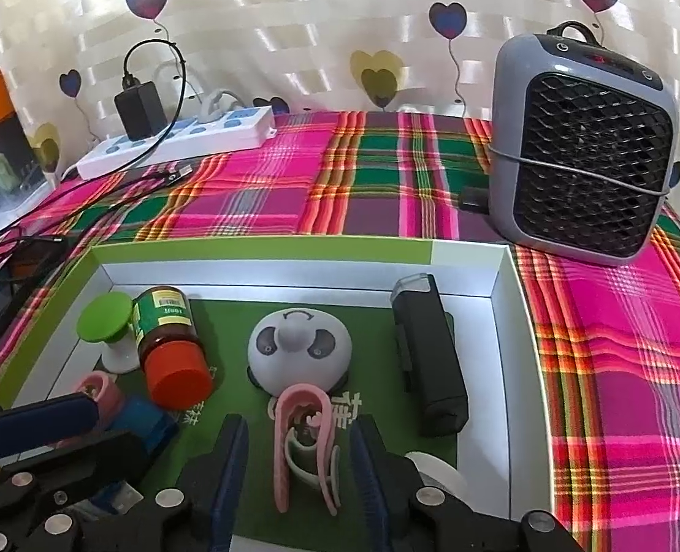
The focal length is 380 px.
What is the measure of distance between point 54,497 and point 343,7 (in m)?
0.462

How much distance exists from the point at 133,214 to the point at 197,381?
21.9cm

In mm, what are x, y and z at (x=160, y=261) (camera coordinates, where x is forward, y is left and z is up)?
(201, 103, 11)

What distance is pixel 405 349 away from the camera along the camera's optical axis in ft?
0.475

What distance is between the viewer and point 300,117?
0.429 metres

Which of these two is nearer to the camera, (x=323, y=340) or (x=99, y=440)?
(x=99, y=440)

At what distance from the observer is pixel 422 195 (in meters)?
0.270

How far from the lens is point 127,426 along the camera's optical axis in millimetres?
129

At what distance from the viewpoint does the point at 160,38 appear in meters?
0.374

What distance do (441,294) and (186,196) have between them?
22.8 centimetres

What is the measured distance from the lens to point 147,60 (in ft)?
1.308

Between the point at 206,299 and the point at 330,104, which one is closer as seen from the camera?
the point at 206,299

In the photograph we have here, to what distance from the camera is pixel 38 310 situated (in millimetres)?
216

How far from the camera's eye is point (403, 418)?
144 millimetres

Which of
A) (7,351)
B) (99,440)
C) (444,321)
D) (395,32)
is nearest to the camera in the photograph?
(99,440)

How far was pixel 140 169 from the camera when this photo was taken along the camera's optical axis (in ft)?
1.241

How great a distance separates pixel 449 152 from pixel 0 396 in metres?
0.384

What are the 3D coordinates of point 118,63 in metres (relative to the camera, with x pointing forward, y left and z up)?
(0.401, 0.292, 0.314)

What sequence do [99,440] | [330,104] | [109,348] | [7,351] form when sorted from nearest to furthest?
[99,440] → [109,348] → [7,351] → [330,104]

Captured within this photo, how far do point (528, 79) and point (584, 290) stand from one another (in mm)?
121

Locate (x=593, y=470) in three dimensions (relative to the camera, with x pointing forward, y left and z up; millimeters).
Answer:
(117, -110, -75)

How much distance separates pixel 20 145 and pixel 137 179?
265 mm

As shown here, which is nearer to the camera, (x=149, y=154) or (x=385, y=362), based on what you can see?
(x=385, y=362)
